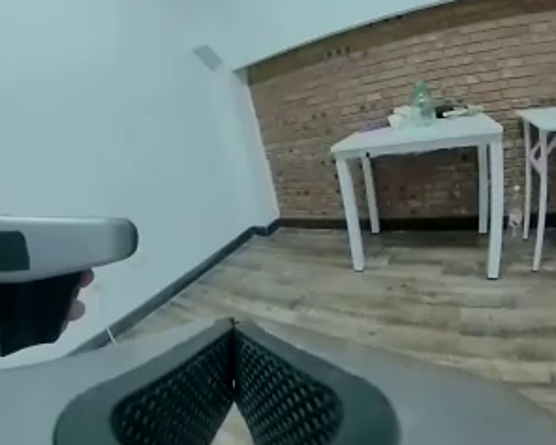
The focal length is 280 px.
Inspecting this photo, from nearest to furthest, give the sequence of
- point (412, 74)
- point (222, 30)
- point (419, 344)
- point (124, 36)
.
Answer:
1. point (419, 344)
2. point (124, 36)
3. point (412, 74)
4. point (222, 30)

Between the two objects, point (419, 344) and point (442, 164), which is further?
point (442, 164)

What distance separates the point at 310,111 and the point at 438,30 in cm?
100.5

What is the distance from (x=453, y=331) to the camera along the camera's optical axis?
110.1cm

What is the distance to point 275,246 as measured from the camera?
2220 mm

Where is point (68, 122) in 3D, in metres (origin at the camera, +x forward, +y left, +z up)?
(1.153, 1.068, 0.493)

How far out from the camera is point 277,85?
2021 mm

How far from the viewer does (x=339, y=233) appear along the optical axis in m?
2.19

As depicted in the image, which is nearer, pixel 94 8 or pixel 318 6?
pixel 94 8

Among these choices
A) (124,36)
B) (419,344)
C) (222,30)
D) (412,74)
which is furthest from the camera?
(222,30)

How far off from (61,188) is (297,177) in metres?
1.68

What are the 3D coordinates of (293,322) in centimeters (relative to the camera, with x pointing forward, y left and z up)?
(139.3, -8.4, -49.1)

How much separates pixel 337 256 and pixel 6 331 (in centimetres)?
186.4

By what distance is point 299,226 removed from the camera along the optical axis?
2.44 meters

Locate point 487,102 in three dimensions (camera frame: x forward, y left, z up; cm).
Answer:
(141.4, -125.7, 65.9)

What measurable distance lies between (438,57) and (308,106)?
3.046 ft

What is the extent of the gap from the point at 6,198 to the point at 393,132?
1988mm

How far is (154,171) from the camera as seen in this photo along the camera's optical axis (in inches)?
64.16

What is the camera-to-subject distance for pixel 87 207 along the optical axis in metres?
1.29

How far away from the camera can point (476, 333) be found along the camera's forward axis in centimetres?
105.0

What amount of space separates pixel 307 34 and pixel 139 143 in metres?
1.30

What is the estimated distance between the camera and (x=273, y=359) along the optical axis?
89 millimetres

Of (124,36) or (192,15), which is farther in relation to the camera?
(192,15)
